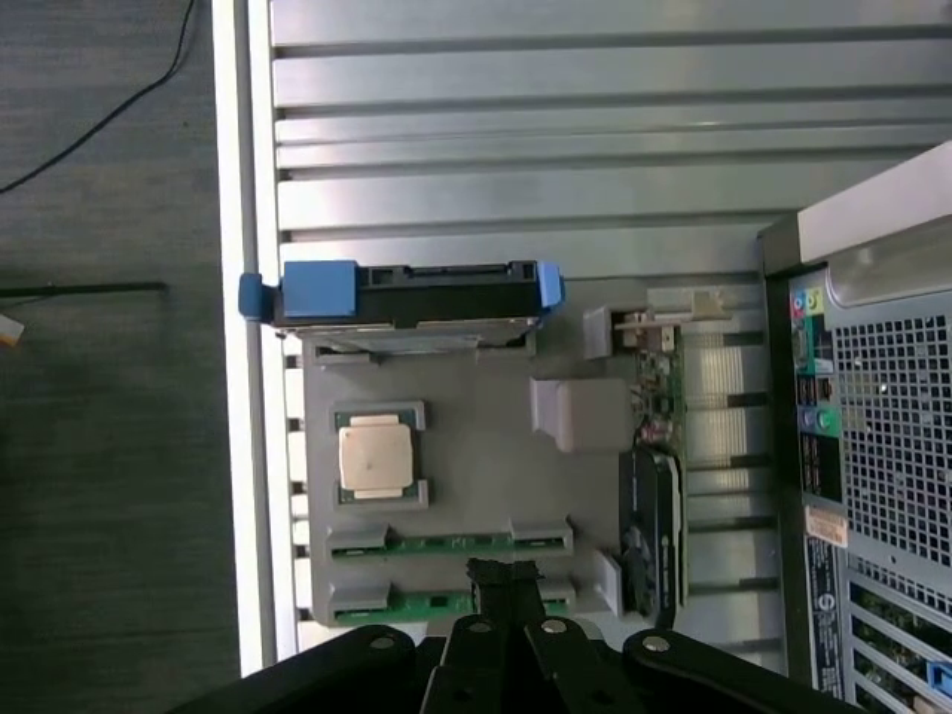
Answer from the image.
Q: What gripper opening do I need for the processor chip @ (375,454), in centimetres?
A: 4.3
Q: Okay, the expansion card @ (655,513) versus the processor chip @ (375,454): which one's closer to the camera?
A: expansion card
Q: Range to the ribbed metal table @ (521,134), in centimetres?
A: 37.9
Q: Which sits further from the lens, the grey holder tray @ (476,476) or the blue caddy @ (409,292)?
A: grey holder tray
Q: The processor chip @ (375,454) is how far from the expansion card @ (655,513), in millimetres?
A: 161
